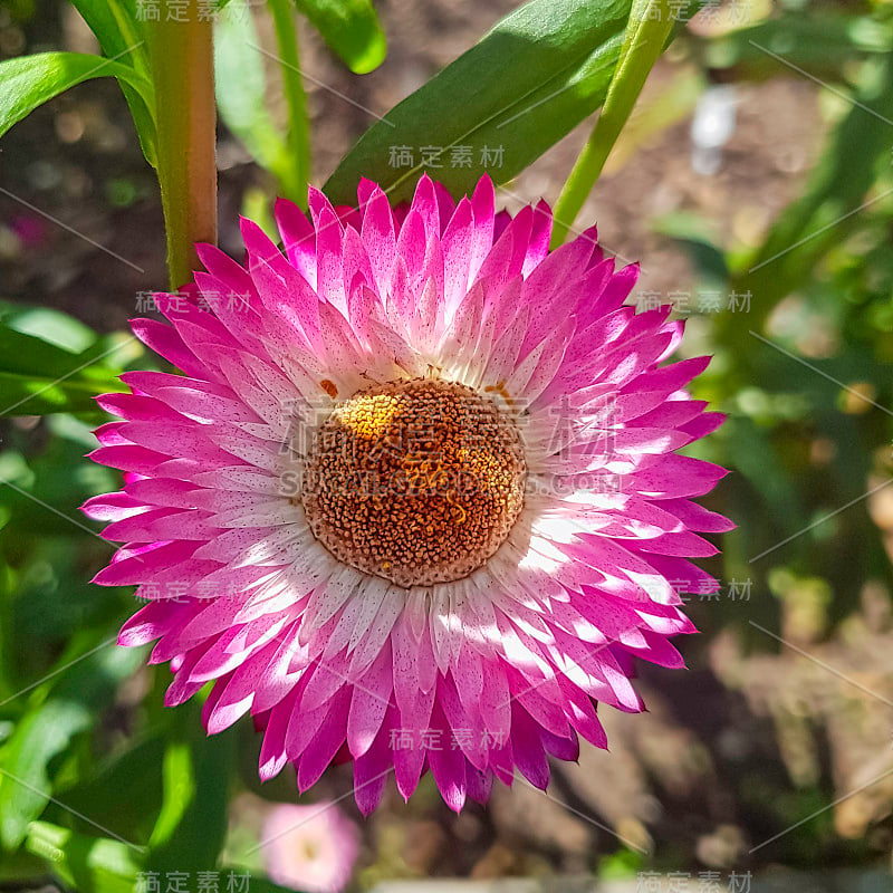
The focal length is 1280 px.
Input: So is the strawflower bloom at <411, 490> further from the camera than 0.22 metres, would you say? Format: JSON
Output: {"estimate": false}
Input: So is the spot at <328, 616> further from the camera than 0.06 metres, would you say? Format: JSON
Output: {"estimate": true}
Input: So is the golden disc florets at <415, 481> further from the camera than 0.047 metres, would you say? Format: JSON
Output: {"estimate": true}
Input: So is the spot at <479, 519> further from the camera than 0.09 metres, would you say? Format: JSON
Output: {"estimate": true}
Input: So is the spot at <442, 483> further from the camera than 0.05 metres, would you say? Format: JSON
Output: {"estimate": true}
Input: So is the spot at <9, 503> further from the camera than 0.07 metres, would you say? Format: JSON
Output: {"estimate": true}
